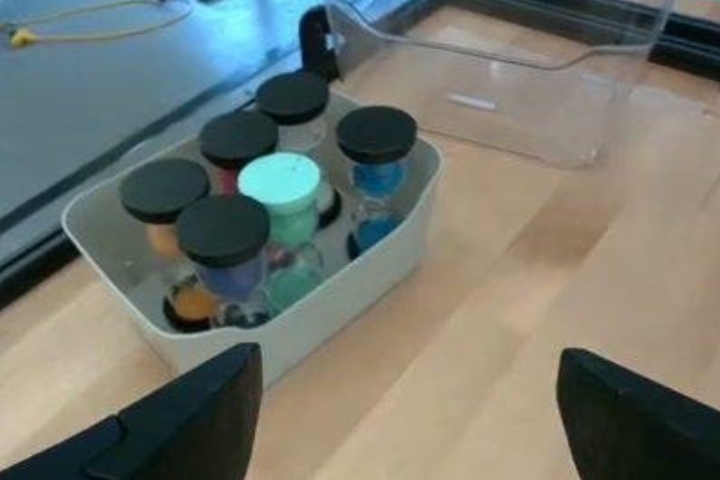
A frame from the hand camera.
As pictured, is the blue-filled jar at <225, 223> to the left or the right of the gripper fingers? Answer: left
To get to the white plastic bin at <104, 229>, must the blue-filled jar move right or left in the picture? Answer: left
Would the fingertips overshoot the white plastic bin at <104, 229> if the gripper advanced 10 centimeters? Yes or no? Answer: No.
